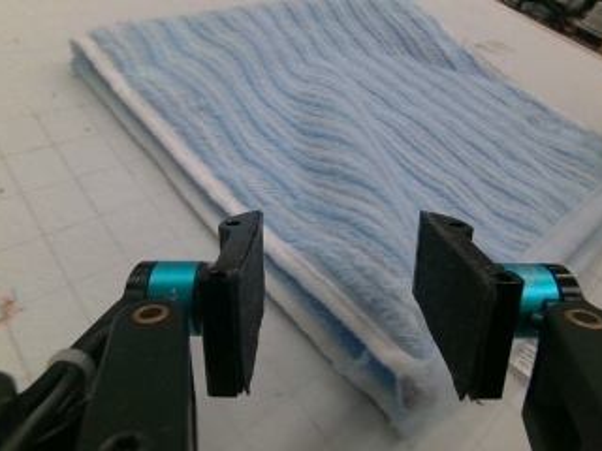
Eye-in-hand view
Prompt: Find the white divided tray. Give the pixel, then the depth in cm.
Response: I can't see the white divided tray here.

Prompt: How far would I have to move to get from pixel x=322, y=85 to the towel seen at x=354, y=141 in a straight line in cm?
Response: approx. 5.7 cm

